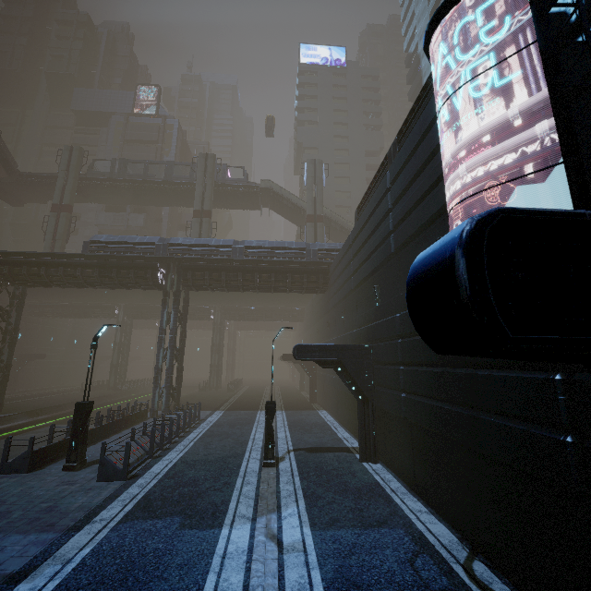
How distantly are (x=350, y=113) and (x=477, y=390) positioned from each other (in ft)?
214

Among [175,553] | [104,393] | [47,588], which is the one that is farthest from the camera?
[104,393]

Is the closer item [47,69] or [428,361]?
[428,361]

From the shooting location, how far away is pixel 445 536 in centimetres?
726

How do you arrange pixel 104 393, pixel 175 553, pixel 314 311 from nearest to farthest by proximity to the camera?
pixel 175 553, pixel 314 311, pixel 104 393

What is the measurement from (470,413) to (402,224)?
6.50m

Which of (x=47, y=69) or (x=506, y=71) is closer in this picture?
(x=506, y=71)

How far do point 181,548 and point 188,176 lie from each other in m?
41.0

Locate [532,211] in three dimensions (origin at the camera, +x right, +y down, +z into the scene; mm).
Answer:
(1174, -419, 1465)

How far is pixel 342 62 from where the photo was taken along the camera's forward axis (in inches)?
2414

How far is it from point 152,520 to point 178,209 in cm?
5478

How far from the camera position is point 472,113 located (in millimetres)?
6898

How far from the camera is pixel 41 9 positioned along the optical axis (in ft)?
233

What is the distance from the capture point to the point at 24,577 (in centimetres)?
580

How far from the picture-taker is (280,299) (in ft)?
127

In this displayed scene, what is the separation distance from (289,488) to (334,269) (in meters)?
15.8

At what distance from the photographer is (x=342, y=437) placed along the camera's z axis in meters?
16.7

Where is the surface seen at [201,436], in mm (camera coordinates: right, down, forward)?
(-5293, 7953, 16688)

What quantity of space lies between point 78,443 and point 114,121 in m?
62.3

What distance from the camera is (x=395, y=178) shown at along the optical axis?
37.6 ft

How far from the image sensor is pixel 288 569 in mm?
6121

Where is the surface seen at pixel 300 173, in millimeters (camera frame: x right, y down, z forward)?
(1040, -25064, 60531)

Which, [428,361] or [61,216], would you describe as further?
[61,216]
